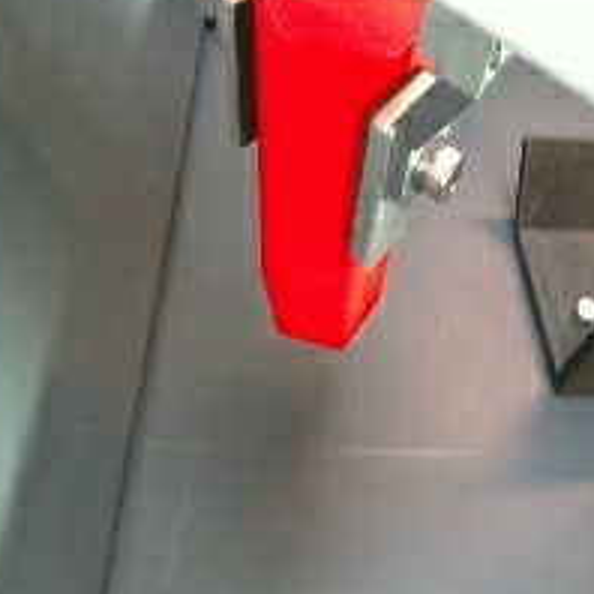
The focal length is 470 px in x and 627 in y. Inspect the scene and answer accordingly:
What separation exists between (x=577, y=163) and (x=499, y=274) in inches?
2.63

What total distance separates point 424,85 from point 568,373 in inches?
6.72

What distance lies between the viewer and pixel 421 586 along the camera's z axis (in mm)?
201

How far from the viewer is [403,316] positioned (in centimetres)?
25.7

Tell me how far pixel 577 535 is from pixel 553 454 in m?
0.028

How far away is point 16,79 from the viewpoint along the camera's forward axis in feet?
0.678

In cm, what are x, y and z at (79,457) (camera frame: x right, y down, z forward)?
(-8.9, 4.9, 19.0)

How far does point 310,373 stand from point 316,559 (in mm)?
66

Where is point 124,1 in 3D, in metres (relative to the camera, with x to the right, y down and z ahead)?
(-0.107, -0.137, 0.280)

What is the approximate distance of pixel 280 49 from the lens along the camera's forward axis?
116 mm

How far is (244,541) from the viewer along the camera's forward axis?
20.5cm

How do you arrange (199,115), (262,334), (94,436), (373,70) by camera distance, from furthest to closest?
(199,115)
(262,334)
(94,436)
(373,70)

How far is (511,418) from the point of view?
0.773 ft

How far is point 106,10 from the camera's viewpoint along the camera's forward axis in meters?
0.265

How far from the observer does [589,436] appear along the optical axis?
0.769ft

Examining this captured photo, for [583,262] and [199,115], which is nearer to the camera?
[583,262]

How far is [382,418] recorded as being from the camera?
232mm

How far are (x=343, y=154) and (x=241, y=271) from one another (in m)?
0.145

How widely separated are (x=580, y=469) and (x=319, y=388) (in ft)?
0.414

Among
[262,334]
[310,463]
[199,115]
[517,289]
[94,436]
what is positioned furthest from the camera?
[199,115]

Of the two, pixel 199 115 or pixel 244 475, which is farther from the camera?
pixel 199 115

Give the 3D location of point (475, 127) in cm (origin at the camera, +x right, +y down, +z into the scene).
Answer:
(12.4, -8.9, 32.6)

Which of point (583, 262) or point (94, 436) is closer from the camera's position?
point (94, 436)
